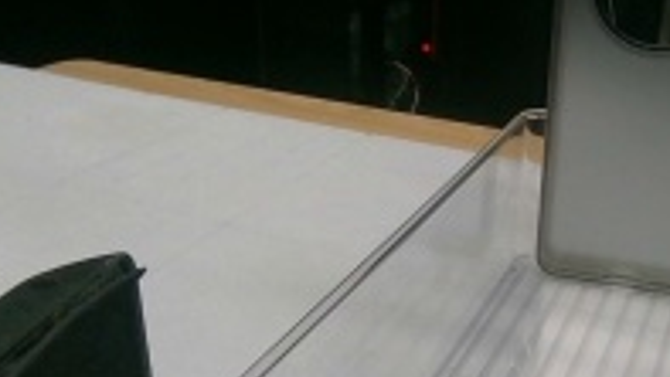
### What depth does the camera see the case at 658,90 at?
roughly 28.0 cm

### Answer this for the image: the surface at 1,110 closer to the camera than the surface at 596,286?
no

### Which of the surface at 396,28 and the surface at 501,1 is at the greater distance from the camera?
the surface at 396,28

